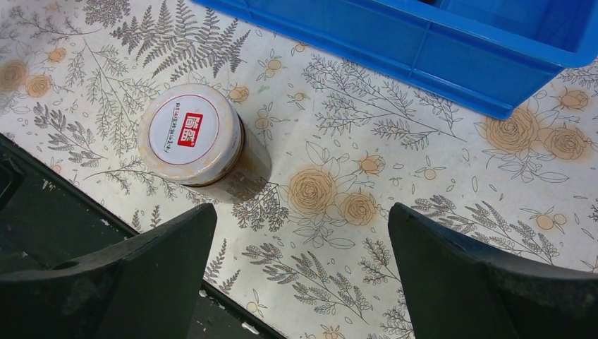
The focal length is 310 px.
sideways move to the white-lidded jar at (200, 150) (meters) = 0.06 left
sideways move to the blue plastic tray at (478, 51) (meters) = 0.12 right
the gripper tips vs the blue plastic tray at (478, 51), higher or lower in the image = lower
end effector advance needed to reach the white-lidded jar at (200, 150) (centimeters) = 4
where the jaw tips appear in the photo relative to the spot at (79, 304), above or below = above
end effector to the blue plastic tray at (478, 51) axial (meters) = 0.11
